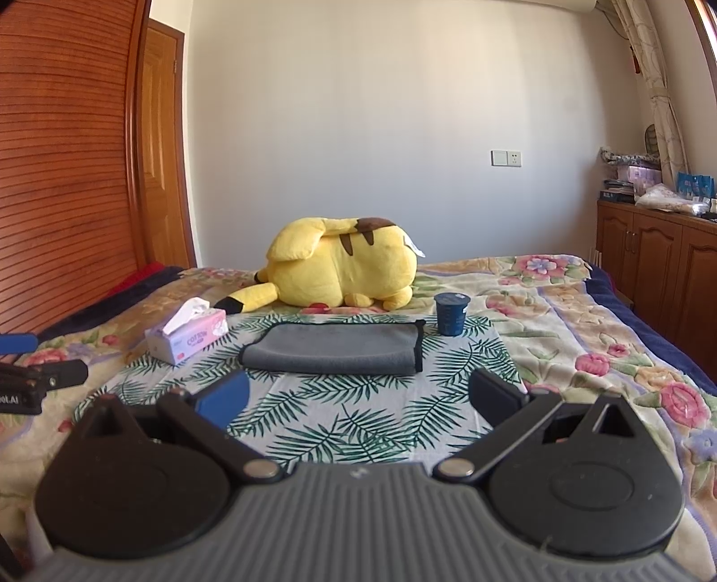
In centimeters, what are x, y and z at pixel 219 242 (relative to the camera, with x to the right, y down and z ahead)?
(-89.8, -32.2, 197.7)

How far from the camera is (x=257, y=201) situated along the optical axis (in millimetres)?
1846

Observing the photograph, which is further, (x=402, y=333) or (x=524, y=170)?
(x=524, y=170)

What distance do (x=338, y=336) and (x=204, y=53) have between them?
2.153 meters

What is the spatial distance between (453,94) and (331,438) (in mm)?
1742

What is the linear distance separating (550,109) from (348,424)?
1873 mm

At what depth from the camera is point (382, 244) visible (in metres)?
0.784

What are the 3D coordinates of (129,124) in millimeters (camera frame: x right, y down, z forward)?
(-773, -567, 807)

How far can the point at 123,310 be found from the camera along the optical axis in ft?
2.411

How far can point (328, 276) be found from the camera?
2.619 feet

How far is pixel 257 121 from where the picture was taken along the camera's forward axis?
168.9cm

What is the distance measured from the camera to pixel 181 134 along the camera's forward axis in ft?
5.609

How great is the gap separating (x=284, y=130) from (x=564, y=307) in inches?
65.09

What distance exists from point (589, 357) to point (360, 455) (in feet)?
1.486

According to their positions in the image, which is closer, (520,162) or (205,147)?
(520,162)

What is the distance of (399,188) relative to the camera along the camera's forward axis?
1698 millimetres

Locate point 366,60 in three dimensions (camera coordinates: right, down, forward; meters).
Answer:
(0.038, -1.267, 1.485)

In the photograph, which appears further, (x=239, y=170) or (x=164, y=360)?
(x=239, y=170)

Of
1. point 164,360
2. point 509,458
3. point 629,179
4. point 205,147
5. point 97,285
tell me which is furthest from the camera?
point 205,147

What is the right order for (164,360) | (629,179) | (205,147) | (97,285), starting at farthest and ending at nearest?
(205,147)
(629,179)
(97,285)
(164,360)

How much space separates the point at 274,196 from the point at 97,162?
1159 millimetres

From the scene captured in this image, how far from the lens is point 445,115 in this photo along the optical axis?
5.006ft

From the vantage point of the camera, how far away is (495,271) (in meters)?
0.975
